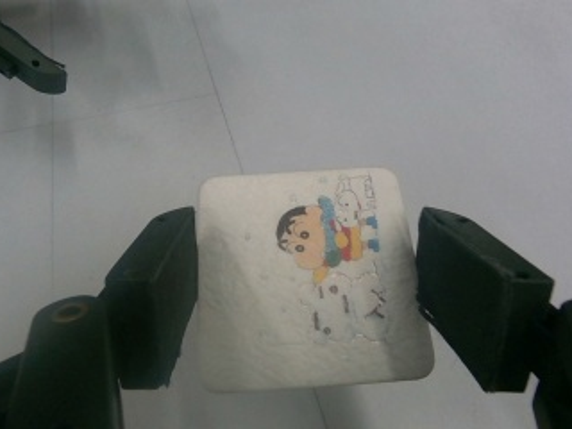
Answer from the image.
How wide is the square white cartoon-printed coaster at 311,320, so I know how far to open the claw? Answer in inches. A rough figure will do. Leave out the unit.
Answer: 2
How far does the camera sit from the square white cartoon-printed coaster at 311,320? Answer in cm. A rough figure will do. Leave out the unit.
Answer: 8
